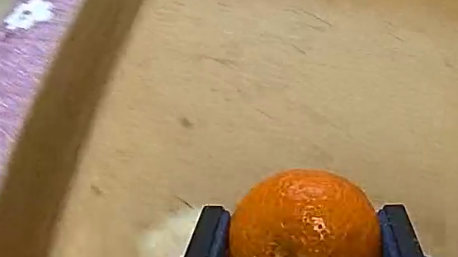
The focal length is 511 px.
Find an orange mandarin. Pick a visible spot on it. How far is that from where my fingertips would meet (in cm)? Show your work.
Where the fingertips would meet: pixel (300, 222), depth ≈ 13.1 cm
Orange mandarin: pixel (304, 245), depth ≈ 10.3 cm
Forward = object depth − fingertip depth = 10.3 − 13.1 = -2.8 cm
Right of the fingertips ≈ 0.1 cm
Down from the fingertips ≈ -0.2 cm
Distance = √(forward² + right² + down²) = √((-2.8)² + 0.1² + (-0.2)²) = 2.8 cm
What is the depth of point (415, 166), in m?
0.201
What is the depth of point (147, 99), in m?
0.201
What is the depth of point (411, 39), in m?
0.247
